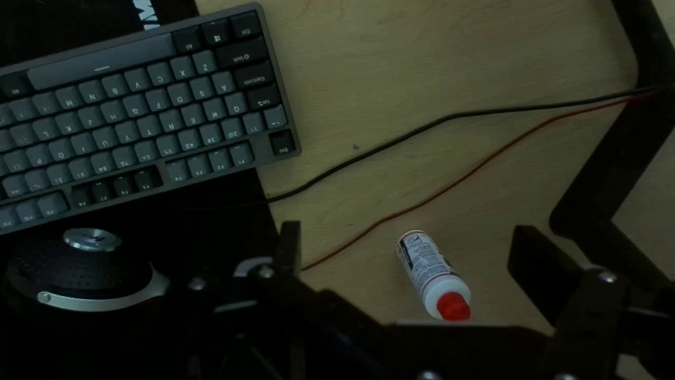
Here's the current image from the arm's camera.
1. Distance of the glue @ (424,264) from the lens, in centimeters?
Roughly 35.6 cm
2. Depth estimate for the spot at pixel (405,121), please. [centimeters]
Roughly 37.9 cm
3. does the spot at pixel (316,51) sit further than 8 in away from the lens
Yes
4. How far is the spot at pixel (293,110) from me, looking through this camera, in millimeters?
Roughly 364 mm
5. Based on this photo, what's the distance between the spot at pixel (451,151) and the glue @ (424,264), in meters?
Roughly 0.120 m
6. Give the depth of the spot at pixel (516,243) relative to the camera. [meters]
Roughly 0.158 m
